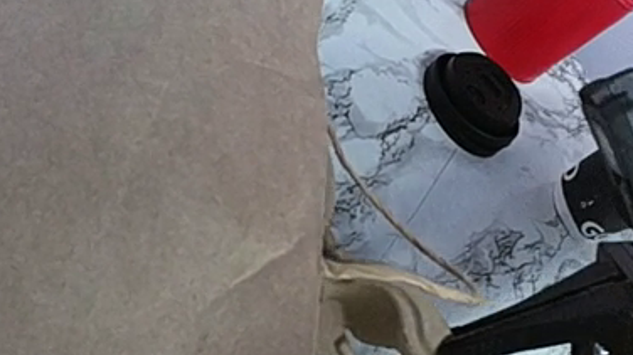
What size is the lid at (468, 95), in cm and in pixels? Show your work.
Real size: about 8.6 cm
Opposite edges: (434, 61), (512, 139)
Apparent size = sqrt((512 - 434)^2 + (139 - 61)^2) = 110 px
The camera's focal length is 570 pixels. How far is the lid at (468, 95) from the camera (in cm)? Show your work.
Distance = focal length * real size / apparent size = 570 * 8.6 / 110 = 44.6 cm
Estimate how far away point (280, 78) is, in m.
0.162
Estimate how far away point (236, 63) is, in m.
0.157
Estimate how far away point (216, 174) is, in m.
0.134
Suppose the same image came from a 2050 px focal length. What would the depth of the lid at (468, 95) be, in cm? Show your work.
Distance = focal length * real size / apparent size = 2050 * 8.6 / 110 = 160.3 cm
